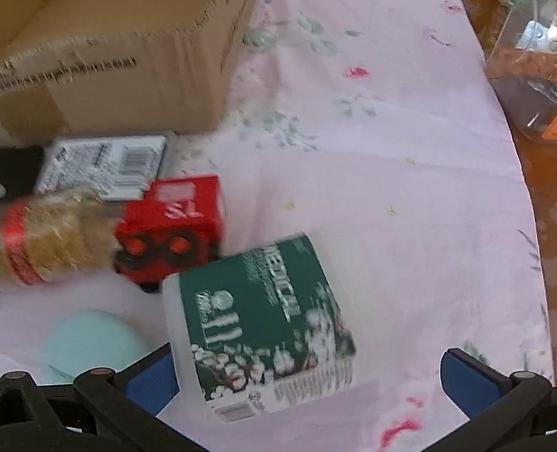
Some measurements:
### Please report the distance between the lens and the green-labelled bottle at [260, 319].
roughly 4.6 inches

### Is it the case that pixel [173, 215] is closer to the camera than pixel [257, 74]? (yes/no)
yes

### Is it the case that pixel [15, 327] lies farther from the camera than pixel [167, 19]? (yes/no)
no

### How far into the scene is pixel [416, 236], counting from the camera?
roughly 8.0 inches

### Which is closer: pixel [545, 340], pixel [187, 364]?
pixel [187, 364]

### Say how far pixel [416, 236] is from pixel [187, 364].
roughly 5.6 inches

